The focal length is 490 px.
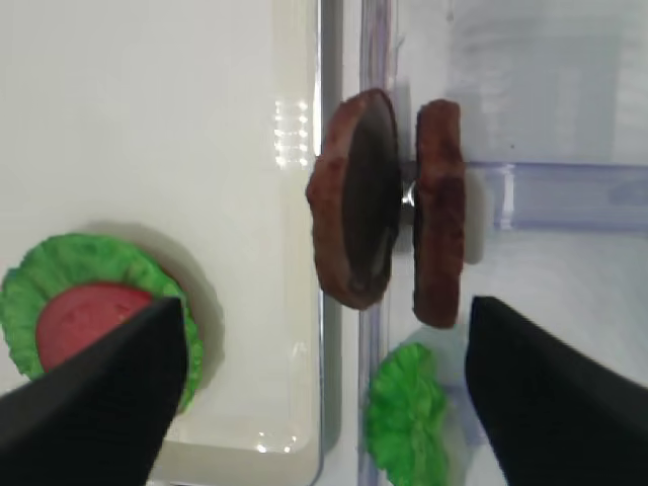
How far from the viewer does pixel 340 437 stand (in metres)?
0.31

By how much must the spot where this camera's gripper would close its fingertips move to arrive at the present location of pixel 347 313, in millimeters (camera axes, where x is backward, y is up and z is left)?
(-163, -25, -13)

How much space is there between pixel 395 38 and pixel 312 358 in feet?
0.60

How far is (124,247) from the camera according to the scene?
26.7 cm

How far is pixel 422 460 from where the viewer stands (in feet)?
0.80

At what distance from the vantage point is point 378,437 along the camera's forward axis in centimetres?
28.3

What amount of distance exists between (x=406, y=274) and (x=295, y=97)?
0.372 ft

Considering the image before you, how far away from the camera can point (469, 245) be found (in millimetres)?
265

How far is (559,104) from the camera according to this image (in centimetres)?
24.0

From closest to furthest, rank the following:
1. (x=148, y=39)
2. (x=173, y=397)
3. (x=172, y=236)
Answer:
1. (x=173, y=397)
2. (x=148, y=39)
3. (x=172, y=236)

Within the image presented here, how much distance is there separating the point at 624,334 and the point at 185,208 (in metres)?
0.25

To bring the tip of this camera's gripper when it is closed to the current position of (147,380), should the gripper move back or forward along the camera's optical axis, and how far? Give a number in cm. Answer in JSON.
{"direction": "back", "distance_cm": 2.4}

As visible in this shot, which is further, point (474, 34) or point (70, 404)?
point (474, 34)

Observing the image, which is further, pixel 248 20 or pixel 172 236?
pixel 172 236

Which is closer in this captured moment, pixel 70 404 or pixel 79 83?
pixel 70 404

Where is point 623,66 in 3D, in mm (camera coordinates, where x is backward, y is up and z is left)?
(-232, 75, -138)

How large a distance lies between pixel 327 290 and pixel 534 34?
0.16 meters

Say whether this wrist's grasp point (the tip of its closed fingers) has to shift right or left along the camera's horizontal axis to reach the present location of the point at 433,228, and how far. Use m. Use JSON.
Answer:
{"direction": "right", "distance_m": 0.037}

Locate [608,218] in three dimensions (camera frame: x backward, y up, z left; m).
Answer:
(-0.250, 0.004, -0.141)

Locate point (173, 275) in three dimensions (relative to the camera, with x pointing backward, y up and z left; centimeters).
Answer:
(-29.2, -2.9, 9.0)

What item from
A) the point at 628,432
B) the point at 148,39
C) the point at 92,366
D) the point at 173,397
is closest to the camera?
the point at 628,432

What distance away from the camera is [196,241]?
285mm

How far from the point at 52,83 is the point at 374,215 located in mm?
199

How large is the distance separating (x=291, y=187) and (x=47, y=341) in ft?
0.53

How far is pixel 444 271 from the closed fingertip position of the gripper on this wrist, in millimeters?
65

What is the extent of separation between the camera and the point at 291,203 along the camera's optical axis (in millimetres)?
272

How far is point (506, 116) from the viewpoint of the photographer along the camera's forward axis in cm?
24.5
